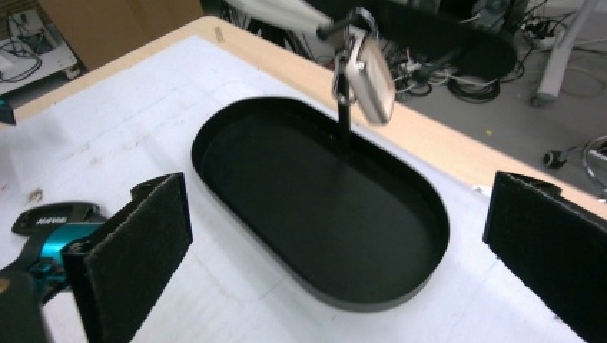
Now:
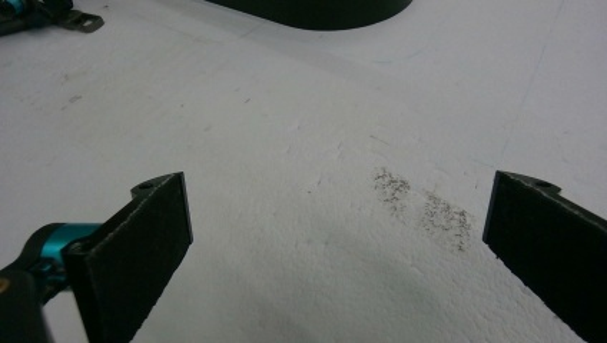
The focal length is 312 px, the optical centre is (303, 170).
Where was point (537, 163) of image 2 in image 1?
out of view
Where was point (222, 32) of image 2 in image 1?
[245, 283]
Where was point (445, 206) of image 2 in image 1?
out of view
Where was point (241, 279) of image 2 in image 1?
out of view
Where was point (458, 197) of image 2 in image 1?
out of view
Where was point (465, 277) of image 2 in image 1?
out of view
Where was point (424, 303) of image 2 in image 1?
out of view
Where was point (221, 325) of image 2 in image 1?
out of view
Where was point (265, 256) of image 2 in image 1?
out of view
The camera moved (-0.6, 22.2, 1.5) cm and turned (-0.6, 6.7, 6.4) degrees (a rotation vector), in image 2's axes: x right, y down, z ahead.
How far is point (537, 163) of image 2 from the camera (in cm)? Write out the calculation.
Match in image 1: out of view, so can't triangulate
Estimated depth ≈ 15.7 cm
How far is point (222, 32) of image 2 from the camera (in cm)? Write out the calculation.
Match in image 1: (245, 283)
Lens distortion: small
Corrected for the turn = (245, 283) rotated by (0.6, -6.7, -6.4) degrees = (220, 290)
Disparity in y = 290 − 32 = 258 px
Pixels from centre = 290 − 170 = 120 px
Depth = (focal length × move down − pixels from centre × move ahead) ÷ disparity = (312 × 22.2 − 120 × 1.5) ÷ 258 = (6926.4 − 180) ÷ 258 = 6746.4 ÷ 258 = 26.1 cm
